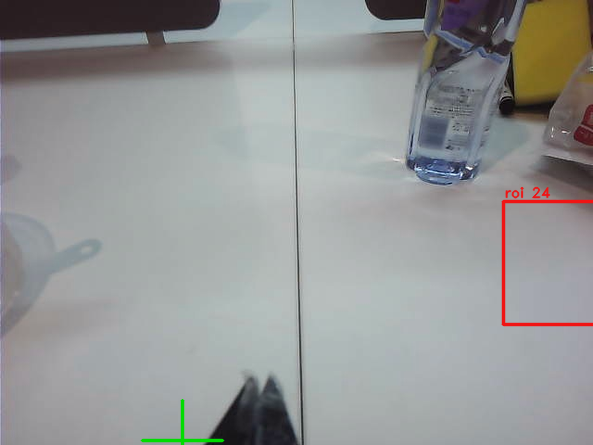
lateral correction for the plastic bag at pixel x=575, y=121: Right
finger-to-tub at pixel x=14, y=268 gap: 10.5 in
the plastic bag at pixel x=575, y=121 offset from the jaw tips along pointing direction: 10.6 in
